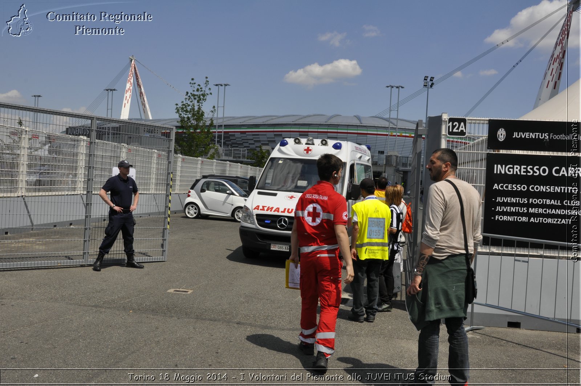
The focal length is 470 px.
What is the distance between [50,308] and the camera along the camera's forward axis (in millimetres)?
5762

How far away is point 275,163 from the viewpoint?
10461 millimetres

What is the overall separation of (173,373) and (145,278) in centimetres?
393

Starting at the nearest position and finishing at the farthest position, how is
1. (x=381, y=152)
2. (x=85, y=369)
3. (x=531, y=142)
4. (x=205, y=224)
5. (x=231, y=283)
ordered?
(x=85, y=369) → (x=531, y=142) → (x=231, y=283) → (x=205, y=224) → (x=381, y=152)

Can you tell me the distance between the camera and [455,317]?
376 cm

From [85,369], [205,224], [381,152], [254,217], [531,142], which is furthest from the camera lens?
[381,152]

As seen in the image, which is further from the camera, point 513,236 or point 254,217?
point 254,217

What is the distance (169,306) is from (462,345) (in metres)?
3.77

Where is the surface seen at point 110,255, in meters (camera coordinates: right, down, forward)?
(-3.32, 1.15, 8.68)

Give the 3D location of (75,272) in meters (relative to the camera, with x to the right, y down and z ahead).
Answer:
(-3.55, 1.31, 7.77)

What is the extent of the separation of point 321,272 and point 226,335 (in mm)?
1443

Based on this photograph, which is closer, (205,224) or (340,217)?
(340,217)

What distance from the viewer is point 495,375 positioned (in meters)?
4.38

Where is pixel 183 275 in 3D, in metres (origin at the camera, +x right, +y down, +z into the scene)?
(-1.84, 1.42, 8.04)

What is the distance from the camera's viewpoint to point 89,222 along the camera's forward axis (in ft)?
27.4

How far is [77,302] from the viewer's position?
608cm

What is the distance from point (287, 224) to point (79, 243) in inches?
149

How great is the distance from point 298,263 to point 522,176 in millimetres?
3214

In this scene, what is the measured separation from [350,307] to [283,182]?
13.0ft

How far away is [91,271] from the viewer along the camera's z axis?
7.93 metres

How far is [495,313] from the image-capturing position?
6070mm

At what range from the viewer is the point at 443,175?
3906 mm

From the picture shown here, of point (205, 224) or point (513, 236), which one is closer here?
point (513, 236)
